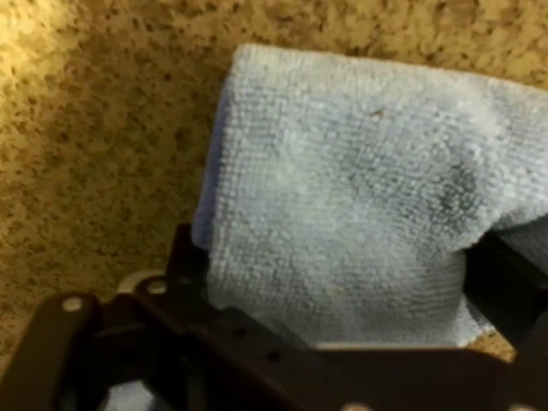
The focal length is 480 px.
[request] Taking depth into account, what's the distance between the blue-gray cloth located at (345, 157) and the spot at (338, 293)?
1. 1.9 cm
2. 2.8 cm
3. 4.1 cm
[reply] 3. 4.1 cm
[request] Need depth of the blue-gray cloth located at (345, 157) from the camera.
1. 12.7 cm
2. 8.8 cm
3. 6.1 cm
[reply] 1. 12.7 cm
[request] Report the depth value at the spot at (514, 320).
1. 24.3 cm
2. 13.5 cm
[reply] 2. 13.5 cm
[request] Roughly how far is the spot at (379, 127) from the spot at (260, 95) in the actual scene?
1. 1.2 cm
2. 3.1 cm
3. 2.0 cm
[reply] 2. 3.1 cm
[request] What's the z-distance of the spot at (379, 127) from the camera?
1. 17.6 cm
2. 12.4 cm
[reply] 2. 12.4 cm
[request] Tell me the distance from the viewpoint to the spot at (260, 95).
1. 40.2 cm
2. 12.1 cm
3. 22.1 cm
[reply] 2. 12.1 cm
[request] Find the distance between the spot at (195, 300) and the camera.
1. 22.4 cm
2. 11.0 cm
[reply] 2. 11.0 cm
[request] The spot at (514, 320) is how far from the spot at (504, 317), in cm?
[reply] 0.4 cm
